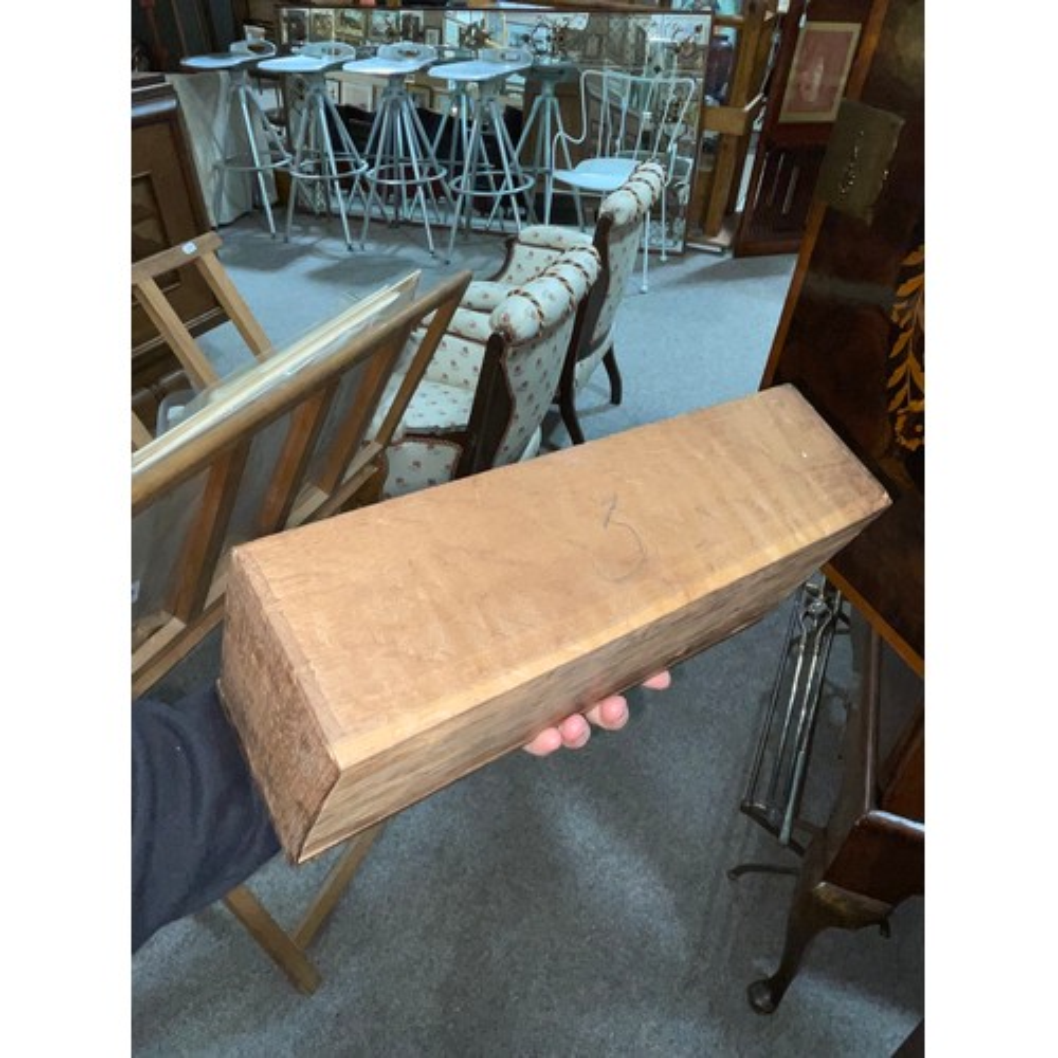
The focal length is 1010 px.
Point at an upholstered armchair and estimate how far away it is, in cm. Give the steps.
Position in the image: (608, 290)
Edges: (570, 436), (642, 163)
Apparent span = √((642 - 570)² + (436 - 163)²) = 282 px
Actual span ≈ 67.0 cm
Depth = focal length × actual span / apparent span = 1010 × 67.0 / 282 = 240.0 cm
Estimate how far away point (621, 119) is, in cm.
375.1
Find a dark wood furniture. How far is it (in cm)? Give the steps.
Position in the image: (161, 231)
Edges: (153, 422), (161, 75)
Apparent span = √((161 - 153)² + (422 - 75)²) = 347 px
Actual span ≈ 72.8 cm
Depth = focal length × actual span / apparent span = 1010 × 72.8 / 347 = 211.9 cm
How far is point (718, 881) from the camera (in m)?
1.644
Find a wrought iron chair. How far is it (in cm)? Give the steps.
Position in the image: (625, 140)
Edges: (578, 223), (663, 77)
Apparent span = √((663 - 578)² + (223 - 77)²) = 169 px
Actual span ≈ 62.0 cm
Depth = focal length × actual span / apparent span = 1010 × 62.0 / 169 = 370.5 cm
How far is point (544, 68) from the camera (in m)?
3.575
